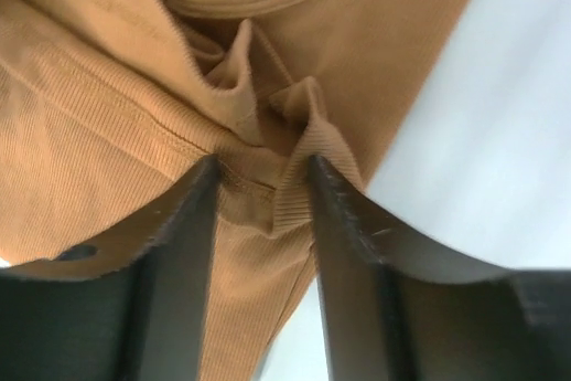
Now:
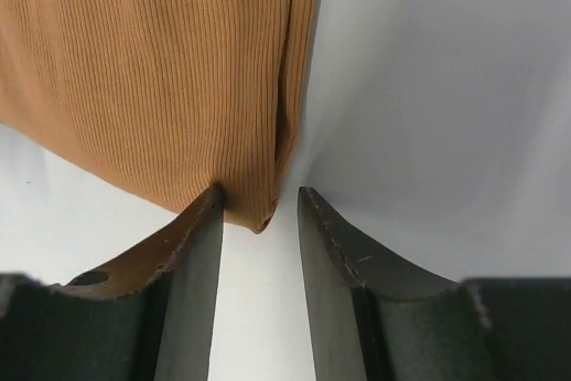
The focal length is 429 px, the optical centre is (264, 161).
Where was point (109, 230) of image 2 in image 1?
hidden
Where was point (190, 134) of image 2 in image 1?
hidden
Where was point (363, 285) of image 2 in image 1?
on the gripper
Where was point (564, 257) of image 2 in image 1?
out of view
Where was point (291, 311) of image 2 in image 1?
out of view
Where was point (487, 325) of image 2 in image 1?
on the gripper
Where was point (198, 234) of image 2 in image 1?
on the gripper
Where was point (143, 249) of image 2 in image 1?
on the gripper
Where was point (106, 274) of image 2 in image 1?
on the gripper
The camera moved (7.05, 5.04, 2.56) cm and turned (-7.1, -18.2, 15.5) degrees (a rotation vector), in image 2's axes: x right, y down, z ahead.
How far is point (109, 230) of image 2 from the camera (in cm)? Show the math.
Match in image 1: hidden, so can't triangulate
Depth by eye ≈ 23.6 cm
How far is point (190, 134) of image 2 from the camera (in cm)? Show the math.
Match in image 1: hidden, so can't triangulate
Depth by eye ≈ 15.8 cm
